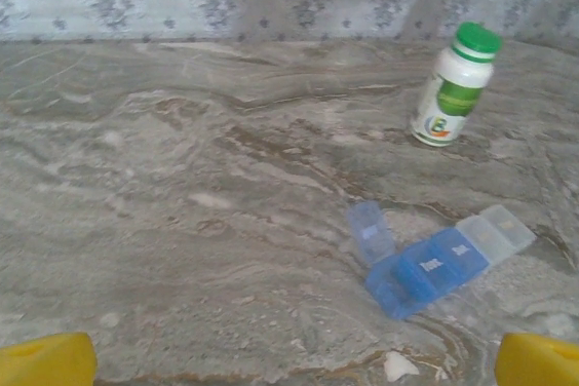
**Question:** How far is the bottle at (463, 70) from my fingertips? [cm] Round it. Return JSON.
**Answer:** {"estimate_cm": 33}

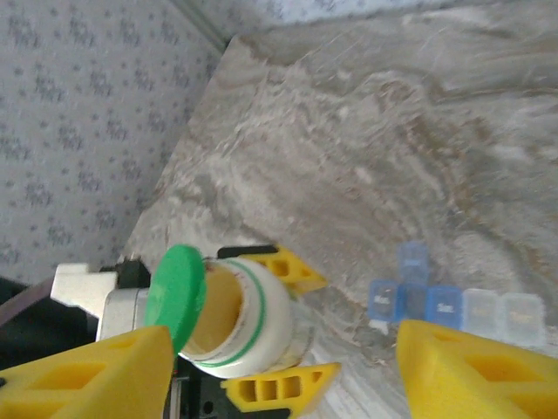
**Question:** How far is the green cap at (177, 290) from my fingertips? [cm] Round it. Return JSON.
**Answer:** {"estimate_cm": 4}

